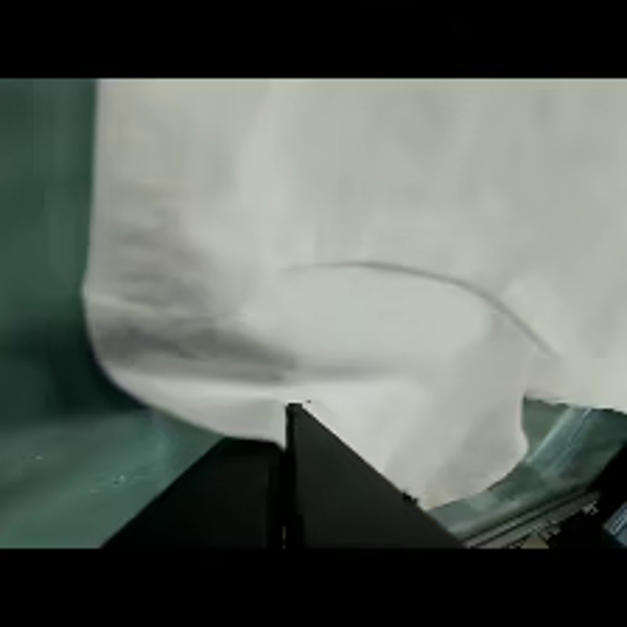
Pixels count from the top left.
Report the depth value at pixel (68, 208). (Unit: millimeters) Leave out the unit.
110
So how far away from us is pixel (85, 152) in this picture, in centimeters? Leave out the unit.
10.7
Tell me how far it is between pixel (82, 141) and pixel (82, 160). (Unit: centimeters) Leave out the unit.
0.3
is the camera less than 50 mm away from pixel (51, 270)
no
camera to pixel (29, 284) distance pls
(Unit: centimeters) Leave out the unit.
11.4
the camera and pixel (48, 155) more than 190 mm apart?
no
